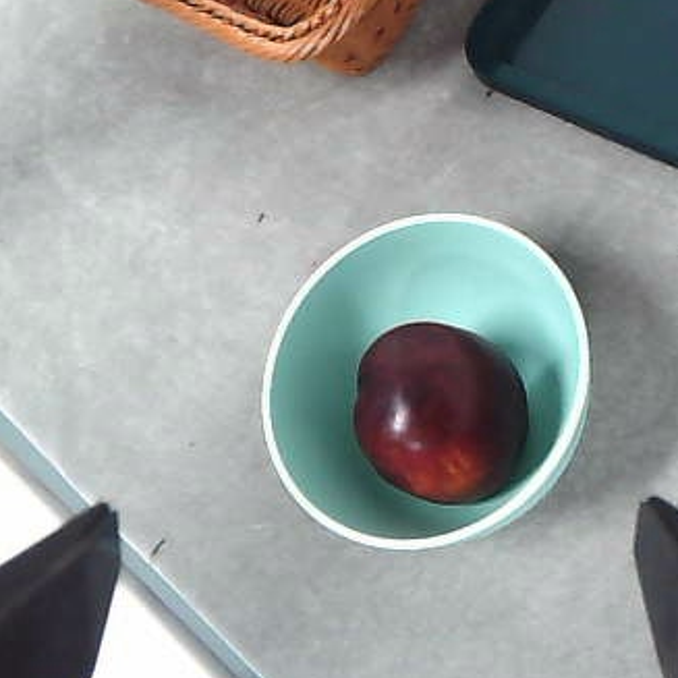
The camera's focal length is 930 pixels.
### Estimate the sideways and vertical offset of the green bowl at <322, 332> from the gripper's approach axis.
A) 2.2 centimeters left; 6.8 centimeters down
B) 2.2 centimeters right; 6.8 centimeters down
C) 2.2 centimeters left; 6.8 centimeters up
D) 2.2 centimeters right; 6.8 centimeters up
A

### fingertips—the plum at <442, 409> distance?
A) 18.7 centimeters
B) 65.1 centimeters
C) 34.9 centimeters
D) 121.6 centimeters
A

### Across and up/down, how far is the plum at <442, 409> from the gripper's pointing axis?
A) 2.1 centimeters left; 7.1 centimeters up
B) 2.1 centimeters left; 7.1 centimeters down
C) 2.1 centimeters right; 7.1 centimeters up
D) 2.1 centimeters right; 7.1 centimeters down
D

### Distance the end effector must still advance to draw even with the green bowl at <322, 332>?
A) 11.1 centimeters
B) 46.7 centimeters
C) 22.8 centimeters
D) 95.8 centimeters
C

